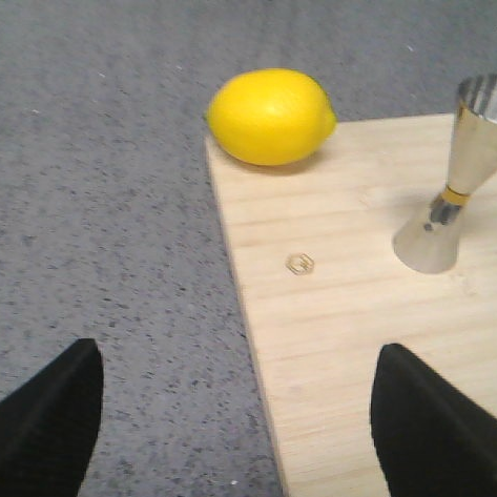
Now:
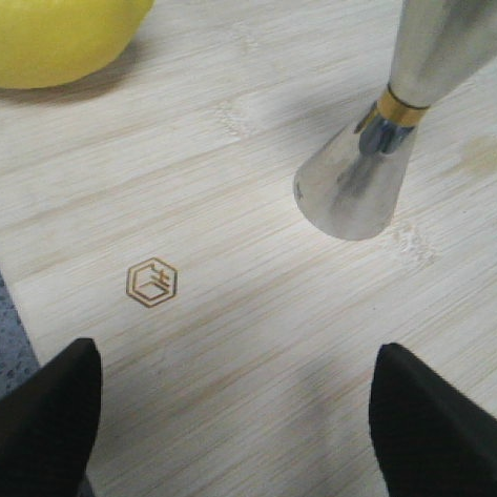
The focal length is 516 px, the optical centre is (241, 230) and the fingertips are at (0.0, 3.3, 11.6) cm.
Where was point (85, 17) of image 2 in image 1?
[298, 133]
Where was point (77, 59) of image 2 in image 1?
[287, 153]
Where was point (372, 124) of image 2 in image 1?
[438, 204]
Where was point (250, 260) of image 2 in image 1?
[356, 266]
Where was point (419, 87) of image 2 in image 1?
[459, 182]
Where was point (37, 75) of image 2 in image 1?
[266, 158]
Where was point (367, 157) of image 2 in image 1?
[434, 223]
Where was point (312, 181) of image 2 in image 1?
[403, 235]
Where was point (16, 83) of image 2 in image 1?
[255, 161]
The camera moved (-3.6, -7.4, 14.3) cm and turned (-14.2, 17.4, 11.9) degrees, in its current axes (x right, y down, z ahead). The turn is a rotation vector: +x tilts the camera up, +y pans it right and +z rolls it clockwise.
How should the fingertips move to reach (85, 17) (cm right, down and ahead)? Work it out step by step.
In image 1: (298, 133)
Lens distortion: small, but the parallax is too slight for a reliable depth
Depth ≈ 16.4 cm
Right of the camera = (x - centre x) * depth / focal length = (85 - 241) * 16.4 / 516 = -5.0 cm
Down from the camera = (y - centre y) * depth / focal length = (17 - 230) * 16.4 / 516 = -6.8 cm
Offset = (right, down, depth) - fingertips = (-5.0, -6.8, 16.4) - (0.0, 3.3, 11.6) = (-5.0, -10.1, 4.8) cm
Between the fingers? no
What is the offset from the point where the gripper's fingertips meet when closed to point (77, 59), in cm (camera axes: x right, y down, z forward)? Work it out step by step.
In image 1: (287, 153)
Lens distortion: too large to triangulate
Depth ≈ 17.5 cm
Right of the camera = (x - centre x) * depth / focal length = (77 - 241) * 17.5 / 516 = -5.6 cm
Down from the camera = (y - centre y) * depth / focal length = (59 - 230) * 17.5 / 516 = -5.8 cm
Offset = (right, down, depth) - fingertips = (-5.6, -5.8, 17.5) - (0.0, 3.3, 11.6) = (-5.6, -9.1, 5.9) cm
Between the fingers? no
